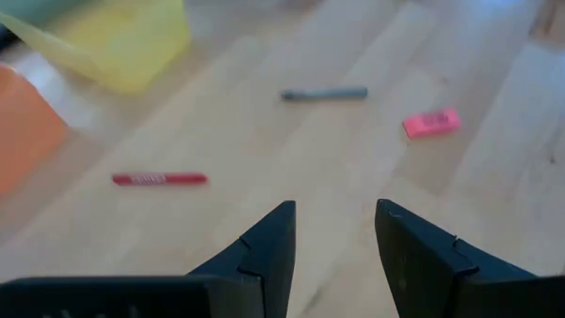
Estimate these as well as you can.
Which way in the image, up or down, should the robot move the red crayon @ [145, 178] to put it at the yellow bin @ [80, 34]?
Up.
Would a person carrying the yellow bin @ [80, 34] over to the grey crayon @ [356, 92] have to move it toward the right or the left side of the photo?
Right.
To put the yellow bin @ [80, 34] at the pink eraser @ [434, 123], which way in the frame must it move? Answer with up or down.
Down.
In the picture, would the yellow bin @ [80, 34] be moved right or left to get to the pink eraser @ [434, 123]?
Right.
In the direction the gripper is pointing, would moving 80 mm leave the fingertips short of the pink eraser @ [434, 123]? Answer yes or no.
Yes.
With the red crayon @ [145, 178] as reference, answer right or left: where is the pink eraser @ [434, 123] in the image?
Right.
